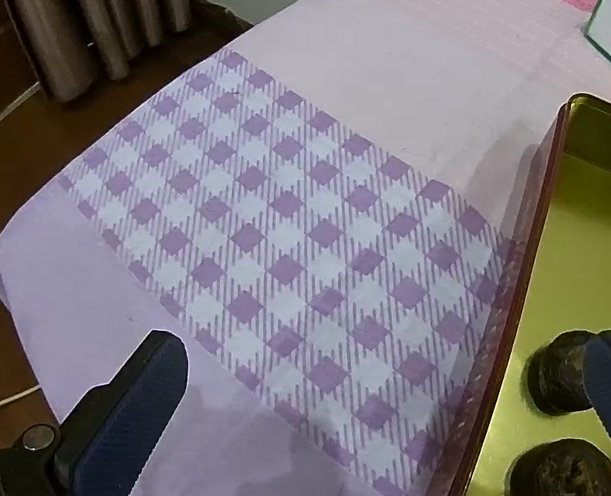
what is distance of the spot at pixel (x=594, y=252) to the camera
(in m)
I'd say 0.218 meters.
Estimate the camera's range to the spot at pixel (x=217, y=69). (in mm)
Looks like 285 millimeters.
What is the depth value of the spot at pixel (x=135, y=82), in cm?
It's about 102.3 centimeters away.
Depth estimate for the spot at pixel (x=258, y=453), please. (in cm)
Somewhere near 18.6 centimeters.
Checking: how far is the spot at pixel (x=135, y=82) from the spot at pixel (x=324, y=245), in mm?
I'd say 973 millimeters.
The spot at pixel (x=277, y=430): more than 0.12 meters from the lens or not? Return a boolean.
True
